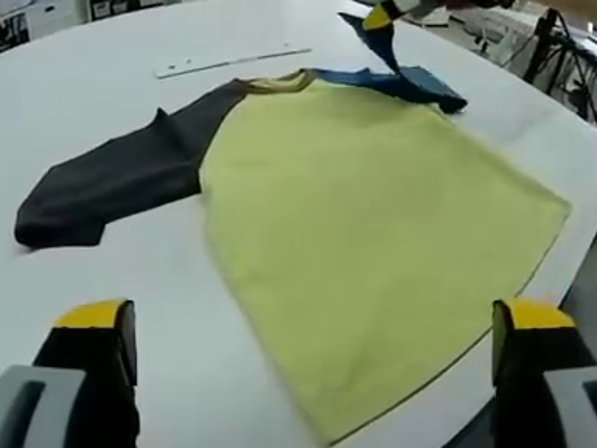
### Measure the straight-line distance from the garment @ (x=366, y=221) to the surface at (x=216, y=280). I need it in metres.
0.134 metres

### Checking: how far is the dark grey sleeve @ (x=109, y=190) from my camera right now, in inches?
10.9 inches

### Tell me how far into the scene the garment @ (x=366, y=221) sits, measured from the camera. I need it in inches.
11.1 inches

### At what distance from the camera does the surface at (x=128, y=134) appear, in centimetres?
34.4 centimetres

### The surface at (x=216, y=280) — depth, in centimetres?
23.7 centimetres

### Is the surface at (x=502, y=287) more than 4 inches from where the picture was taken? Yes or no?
yes

